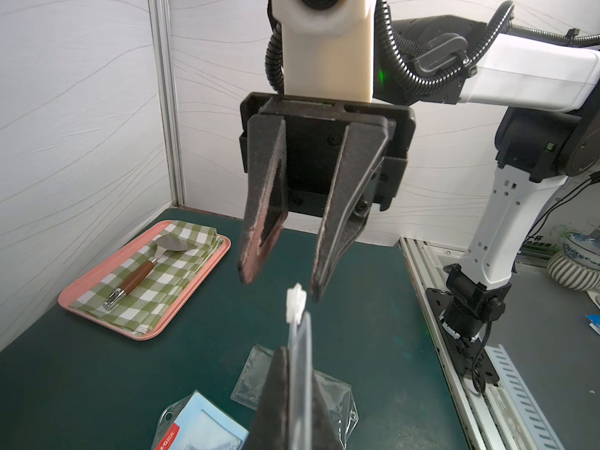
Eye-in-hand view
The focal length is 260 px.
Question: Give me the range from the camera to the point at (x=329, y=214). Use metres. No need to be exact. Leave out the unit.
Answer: 0.11

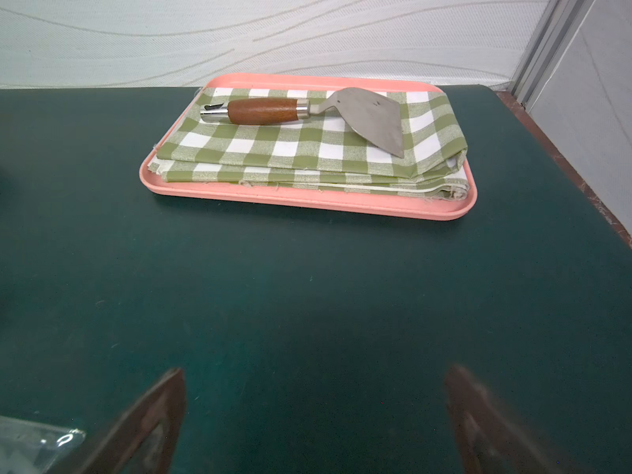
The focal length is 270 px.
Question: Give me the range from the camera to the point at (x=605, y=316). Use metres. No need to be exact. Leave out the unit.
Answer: 0.19

